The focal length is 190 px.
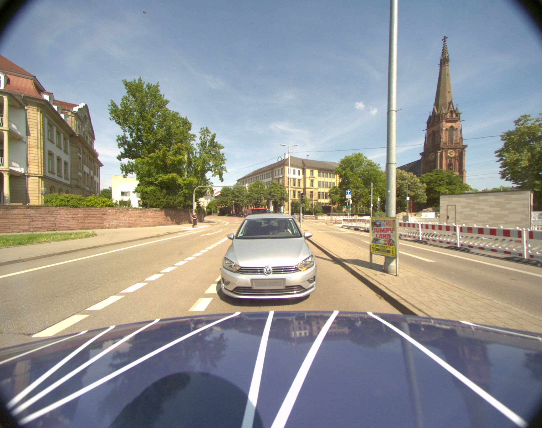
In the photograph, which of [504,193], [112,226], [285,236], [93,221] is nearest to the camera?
[285,236]

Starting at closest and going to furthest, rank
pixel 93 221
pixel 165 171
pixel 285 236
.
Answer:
pixel 285 236 < pixel 93 221 < pixel 165 171

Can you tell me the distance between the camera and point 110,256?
8329 millimetres

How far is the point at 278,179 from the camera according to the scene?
7316 centimetres

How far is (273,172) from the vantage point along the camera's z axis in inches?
2961

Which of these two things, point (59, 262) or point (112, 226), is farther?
point (112, 226)

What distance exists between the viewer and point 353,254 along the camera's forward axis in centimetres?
690

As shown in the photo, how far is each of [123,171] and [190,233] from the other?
19.5 meters

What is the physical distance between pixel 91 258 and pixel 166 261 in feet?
11.9

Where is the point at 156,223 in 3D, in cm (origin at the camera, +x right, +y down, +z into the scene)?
(-1460, 99, 2410)

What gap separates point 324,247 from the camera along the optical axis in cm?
845

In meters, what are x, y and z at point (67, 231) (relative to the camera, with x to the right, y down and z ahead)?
(-18.36, 1.36, 17.05)

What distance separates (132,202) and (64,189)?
1770 inches

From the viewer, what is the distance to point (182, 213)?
28.5m

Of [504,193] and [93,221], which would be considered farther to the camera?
[93,221]

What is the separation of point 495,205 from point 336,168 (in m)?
56.0

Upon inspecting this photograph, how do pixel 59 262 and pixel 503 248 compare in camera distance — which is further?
pixel 503 248

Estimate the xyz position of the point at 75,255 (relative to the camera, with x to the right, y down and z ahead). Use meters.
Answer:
(-8.90, 1.76, 8.61)

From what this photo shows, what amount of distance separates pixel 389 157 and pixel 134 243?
14075mm

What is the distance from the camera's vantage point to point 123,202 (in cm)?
6450

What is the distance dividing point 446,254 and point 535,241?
2.38 m

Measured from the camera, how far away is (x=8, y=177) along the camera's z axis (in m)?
20.4

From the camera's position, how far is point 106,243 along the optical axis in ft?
36.5
